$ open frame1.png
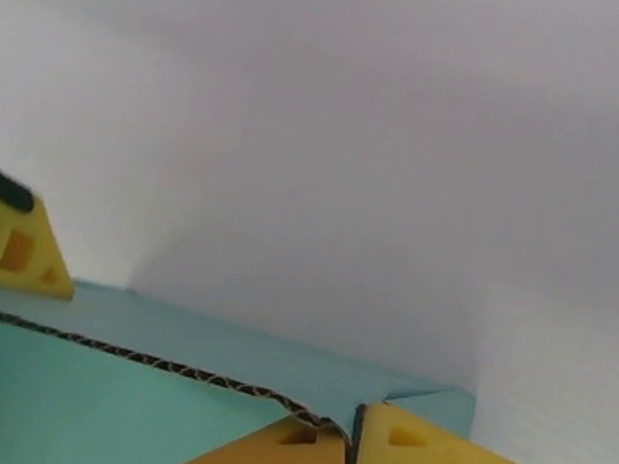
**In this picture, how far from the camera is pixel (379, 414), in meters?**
Pixel (379, 414) sits about 0.088 meters away.

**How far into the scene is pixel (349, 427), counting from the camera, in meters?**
Close to 0.083 meters.

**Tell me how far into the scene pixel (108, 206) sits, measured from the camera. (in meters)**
I'd say 0.282 meters.

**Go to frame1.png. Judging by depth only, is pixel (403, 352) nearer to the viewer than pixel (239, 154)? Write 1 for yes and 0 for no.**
1

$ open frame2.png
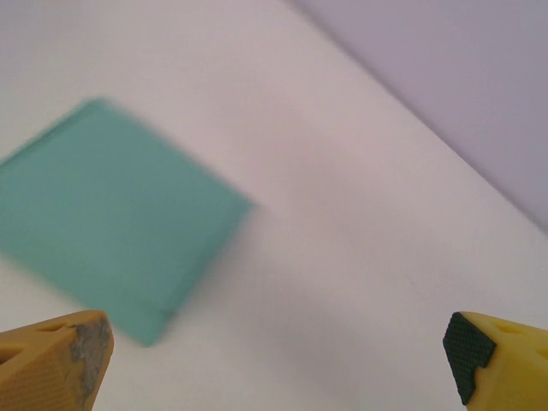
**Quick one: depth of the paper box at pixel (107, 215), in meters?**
Approximately 0.267 meters.

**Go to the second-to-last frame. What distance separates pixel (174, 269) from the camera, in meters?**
It's 0.261 meters away.

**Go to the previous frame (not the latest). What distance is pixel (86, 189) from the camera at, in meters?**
0.289 meters or so.

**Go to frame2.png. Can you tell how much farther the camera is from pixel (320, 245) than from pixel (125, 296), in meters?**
Around 0.084 meters deeper.

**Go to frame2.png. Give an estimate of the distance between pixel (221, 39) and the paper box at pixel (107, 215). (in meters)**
Roughly 0.259 meters in a straight line.

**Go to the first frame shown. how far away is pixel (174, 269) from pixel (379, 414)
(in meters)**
Looks like 0.186 meters.

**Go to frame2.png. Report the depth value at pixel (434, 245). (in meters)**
I'd say 0.391 meters.

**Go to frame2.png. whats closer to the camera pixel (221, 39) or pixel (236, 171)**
Closer: pixel (236, 171)

